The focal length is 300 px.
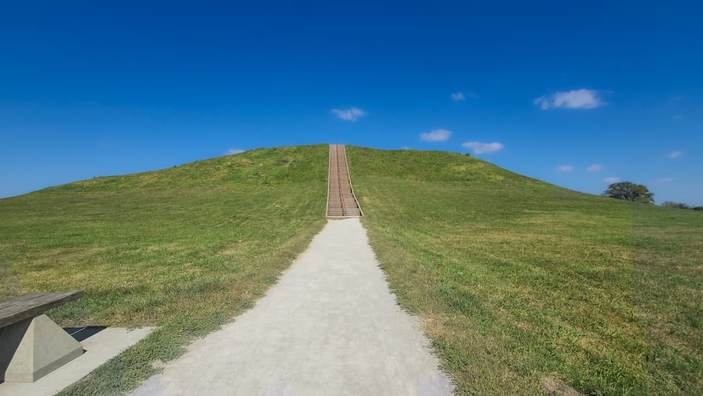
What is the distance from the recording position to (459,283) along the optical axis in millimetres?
7719

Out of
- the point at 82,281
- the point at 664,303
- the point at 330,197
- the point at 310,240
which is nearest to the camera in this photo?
the point at 664,303

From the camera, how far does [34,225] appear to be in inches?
773

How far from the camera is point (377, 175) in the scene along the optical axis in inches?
1753

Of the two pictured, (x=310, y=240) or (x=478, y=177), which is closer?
(x=310, y=240)

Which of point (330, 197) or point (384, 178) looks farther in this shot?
point (384, 178)

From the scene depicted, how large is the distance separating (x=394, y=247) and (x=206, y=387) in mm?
9413

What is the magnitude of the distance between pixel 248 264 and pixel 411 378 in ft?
23.2

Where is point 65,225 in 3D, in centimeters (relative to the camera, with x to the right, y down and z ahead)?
(-1855, 175, 1961)

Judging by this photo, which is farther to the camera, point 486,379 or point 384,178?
point 384,178

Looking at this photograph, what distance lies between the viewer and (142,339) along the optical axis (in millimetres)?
4746

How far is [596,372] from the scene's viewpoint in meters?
4.00

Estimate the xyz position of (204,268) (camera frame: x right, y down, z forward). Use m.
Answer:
(-4.54, 2.18, 9.32)

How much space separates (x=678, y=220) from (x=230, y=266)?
29.4 meters

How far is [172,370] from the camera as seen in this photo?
12.9 feet

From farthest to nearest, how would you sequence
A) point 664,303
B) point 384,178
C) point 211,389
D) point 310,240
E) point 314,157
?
point 314,157
point 384,178
point 310,240
point 664,303
point 211,389

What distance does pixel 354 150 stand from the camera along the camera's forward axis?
58.0 meters

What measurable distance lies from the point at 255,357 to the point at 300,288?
10.8 feet

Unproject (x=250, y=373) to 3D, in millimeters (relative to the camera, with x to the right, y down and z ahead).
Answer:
(-1285, 2242, 3865)

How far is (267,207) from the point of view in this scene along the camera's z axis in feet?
88.6

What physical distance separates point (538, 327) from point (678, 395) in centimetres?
180

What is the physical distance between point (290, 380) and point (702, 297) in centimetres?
916

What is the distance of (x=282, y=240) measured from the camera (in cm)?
1399
